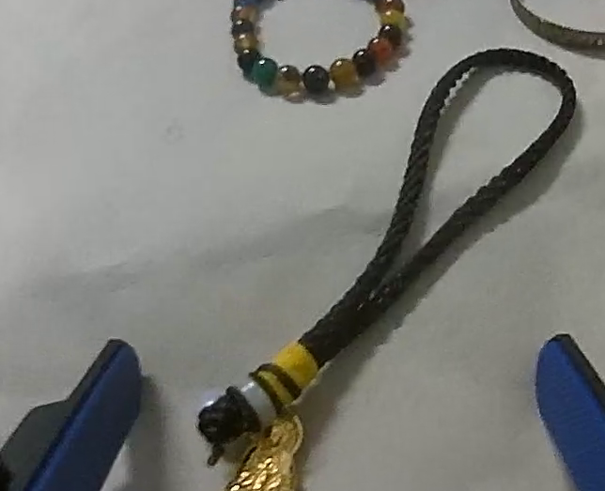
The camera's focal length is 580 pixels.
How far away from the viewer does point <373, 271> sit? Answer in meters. 0.128 meters
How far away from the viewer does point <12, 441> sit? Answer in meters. 0.083 meters
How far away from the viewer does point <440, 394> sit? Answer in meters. 0.115 meters
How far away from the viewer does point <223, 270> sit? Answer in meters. 0.135 meters
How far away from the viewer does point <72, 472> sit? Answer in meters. 0.084 meters
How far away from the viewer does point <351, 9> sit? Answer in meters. 0.184 meters
